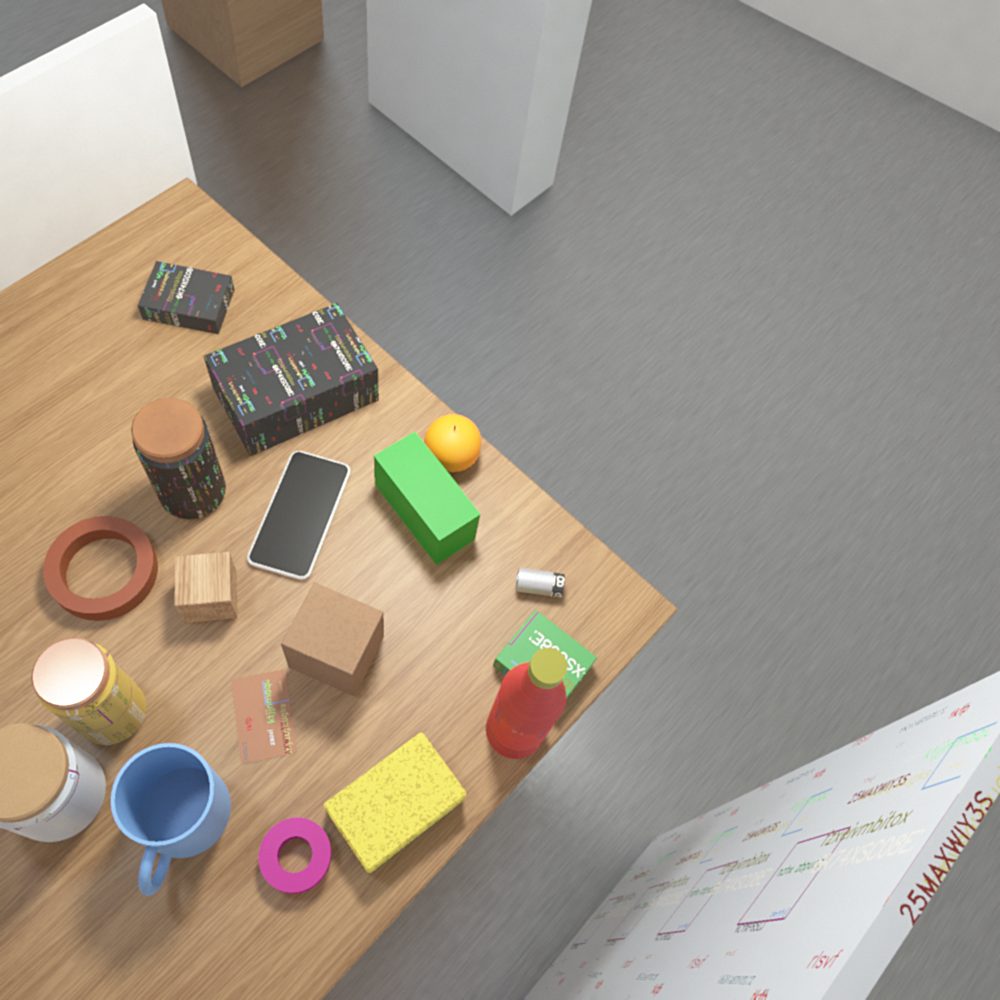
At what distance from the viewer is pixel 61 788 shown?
801 mm

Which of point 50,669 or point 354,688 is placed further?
point 354,688

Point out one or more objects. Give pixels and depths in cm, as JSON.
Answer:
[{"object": "mug", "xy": [169, 807], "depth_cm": 90.7}, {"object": "bottle", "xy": [528, 704], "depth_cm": 81.9}]

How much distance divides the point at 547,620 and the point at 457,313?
1.312m

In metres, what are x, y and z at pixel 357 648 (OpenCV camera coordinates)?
(-0.136, 0.142, 0.914)

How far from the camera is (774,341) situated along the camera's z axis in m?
2.246

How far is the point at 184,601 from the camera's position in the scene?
3.101ft

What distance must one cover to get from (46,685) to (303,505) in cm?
33.3

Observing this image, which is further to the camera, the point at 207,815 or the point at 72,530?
the point at 72,530

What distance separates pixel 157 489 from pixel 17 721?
0.852ft

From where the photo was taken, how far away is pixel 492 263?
2.258 m

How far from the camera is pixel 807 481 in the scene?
2088mm

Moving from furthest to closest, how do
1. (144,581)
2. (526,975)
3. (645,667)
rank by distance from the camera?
(645,667) > (526,975) > (144,581)

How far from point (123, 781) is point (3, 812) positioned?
94 mm

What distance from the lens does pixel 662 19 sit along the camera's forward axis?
270.4 cm

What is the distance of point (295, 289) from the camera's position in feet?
3.896

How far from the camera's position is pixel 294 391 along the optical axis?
1045 millimetres

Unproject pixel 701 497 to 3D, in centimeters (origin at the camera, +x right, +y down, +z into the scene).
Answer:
(42.9, -0.5, 204.2)
